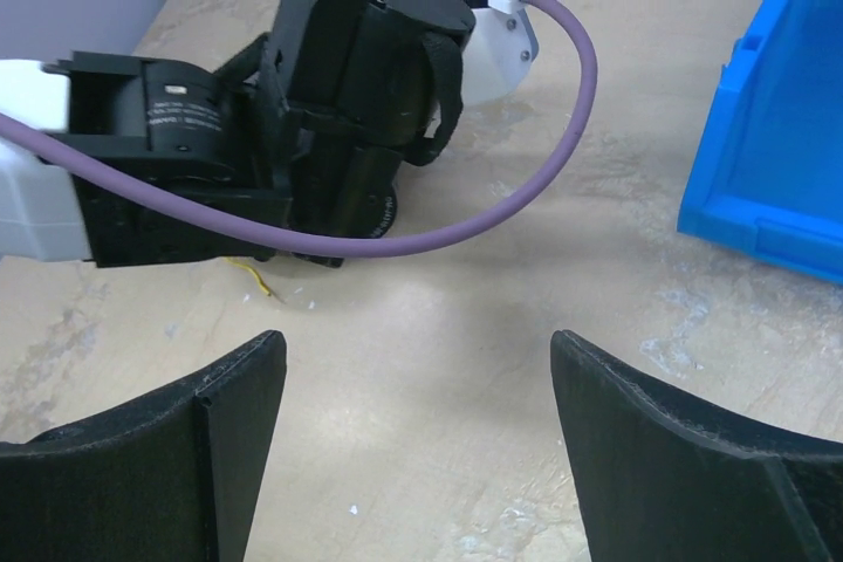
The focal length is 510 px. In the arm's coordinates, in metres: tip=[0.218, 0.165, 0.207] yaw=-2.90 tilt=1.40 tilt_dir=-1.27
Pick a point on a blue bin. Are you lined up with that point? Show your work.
Blue bin: pixel (797, 190)
Spot straight below the gripper: (536, 455)
Gap right in the picture: about 0.186 m
Gap up in the picture: about 0.151 m
Picture right, in the arm's axes = (cos(yaw), sin(yaw)) = (cos(-2.90), sin(-2.90)) = (-0.971, -0.239)
Picture up, in the arm's axes = (-sin(yaw), cos(yaw)) = (0.239, -0.971)
Move = gap right * picture right + gap up * picture up = 0.186 * (-0.971, -0.239) + 0.151 * (0.239, -0.971) = (-0.145, -0.191) m
Goal = tip + move = (0.218, 0.165) + (-0.145, -0.191) = (0.073, -0.026) m
Distance to move = sqrt((-0.145)^2 + (-0.191)^2) = 0.240 m
Lined up (within 0.02 m)? 0.240 >= 0.02, so no
